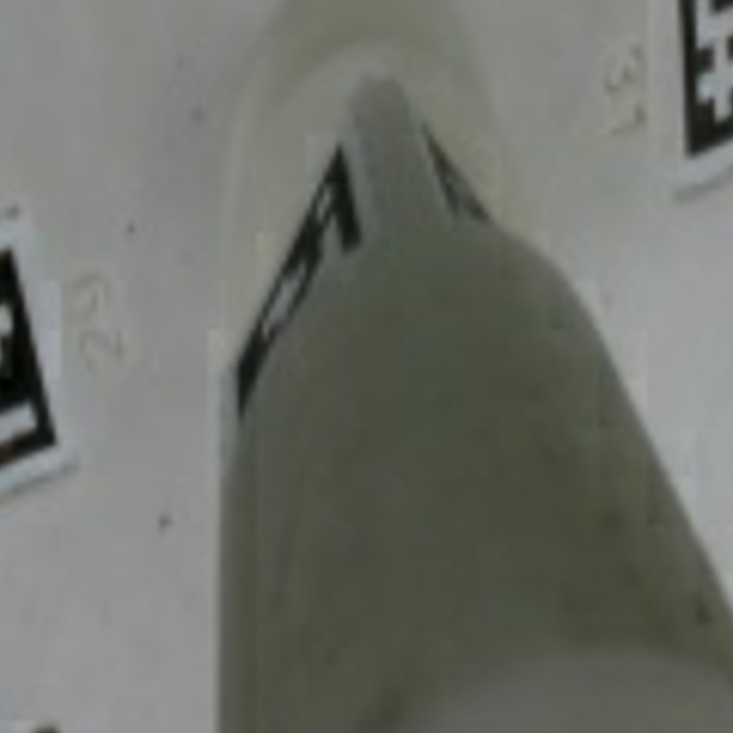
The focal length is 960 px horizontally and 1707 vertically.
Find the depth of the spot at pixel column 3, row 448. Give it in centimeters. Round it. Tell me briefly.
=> 16 centimeters from the camera.
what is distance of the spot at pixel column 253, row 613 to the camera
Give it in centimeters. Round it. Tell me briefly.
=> Maybe 7 centimeters.
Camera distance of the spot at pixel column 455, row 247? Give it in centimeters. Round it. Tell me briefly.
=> About 8 centimeters from the camera.
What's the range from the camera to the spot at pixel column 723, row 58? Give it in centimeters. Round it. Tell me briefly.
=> Estimated at 15 centimeters.
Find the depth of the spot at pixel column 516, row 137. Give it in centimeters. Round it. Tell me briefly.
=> Depth: 15 centimeters.
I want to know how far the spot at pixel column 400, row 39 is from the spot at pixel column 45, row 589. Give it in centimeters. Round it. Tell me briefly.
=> Around 8 centimeters, point to point.
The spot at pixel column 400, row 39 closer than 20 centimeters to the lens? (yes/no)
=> Yes
